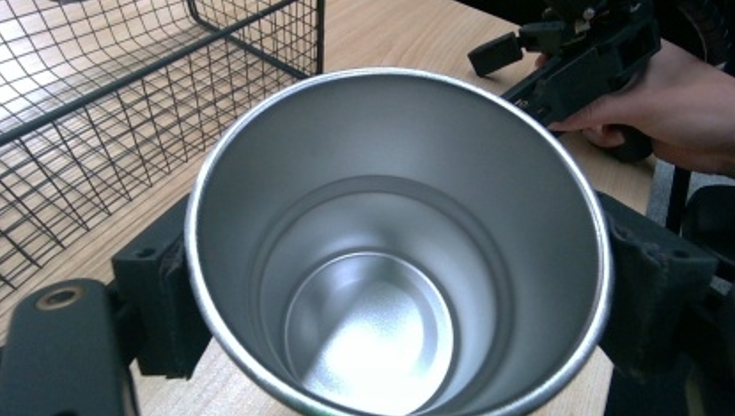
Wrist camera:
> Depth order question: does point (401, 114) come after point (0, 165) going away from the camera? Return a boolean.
False
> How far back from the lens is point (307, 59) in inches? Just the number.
12.9
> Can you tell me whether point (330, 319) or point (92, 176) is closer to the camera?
point (330, 319)
